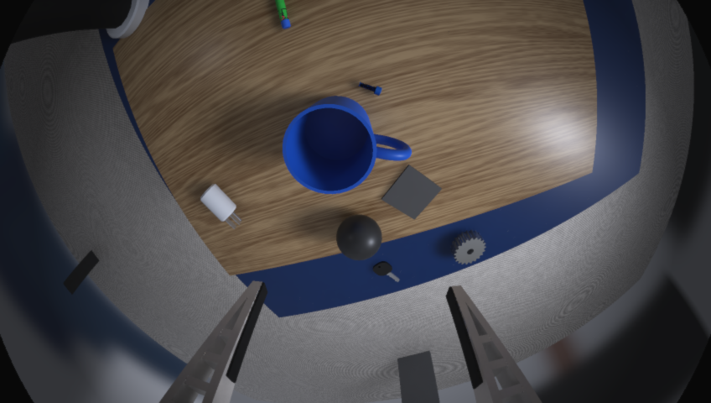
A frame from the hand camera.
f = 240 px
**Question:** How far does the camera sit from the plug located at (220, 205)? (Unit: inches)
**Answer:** Approximately 10.6 inches

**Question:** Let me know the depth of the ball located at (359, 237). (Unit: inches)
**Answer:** Approximately 10.3 inches

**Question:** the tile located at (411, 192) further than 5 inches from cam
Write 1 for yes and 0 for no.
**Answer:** 1

